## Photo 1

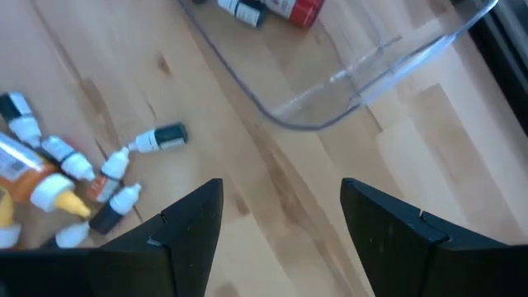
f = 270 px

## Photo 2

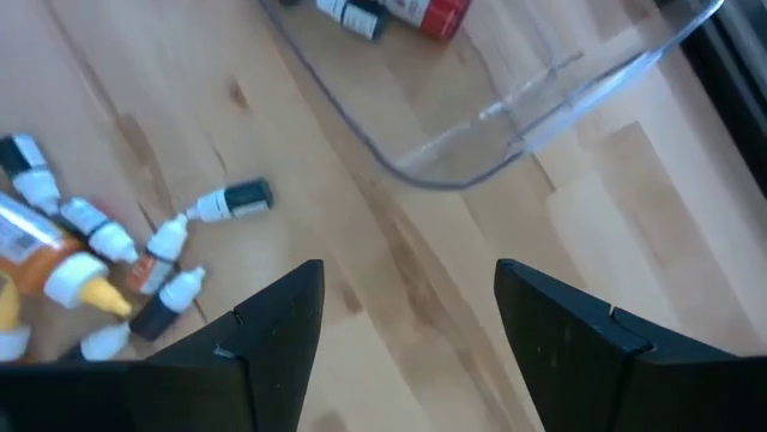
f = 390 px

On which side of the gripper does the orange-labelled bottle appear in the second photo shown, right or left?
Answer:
left
